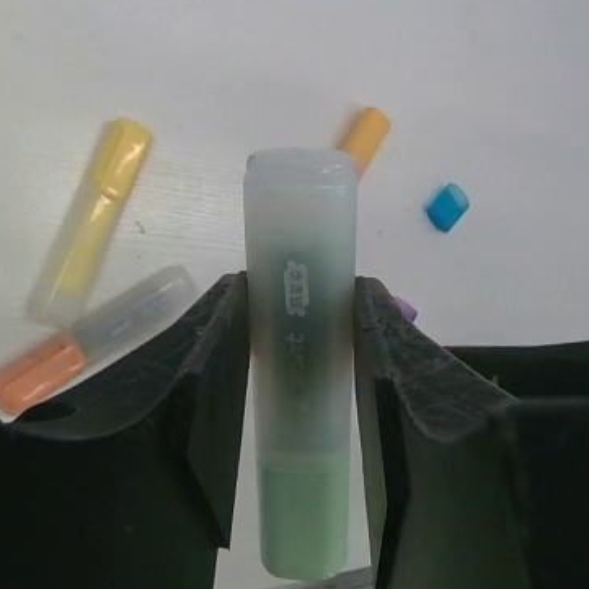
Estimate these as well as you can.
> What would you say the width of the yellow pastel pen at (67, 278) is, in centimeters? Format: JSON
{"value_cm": 2.6}
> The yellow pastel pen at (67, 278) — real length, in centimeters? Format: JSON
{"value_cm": 11.8}
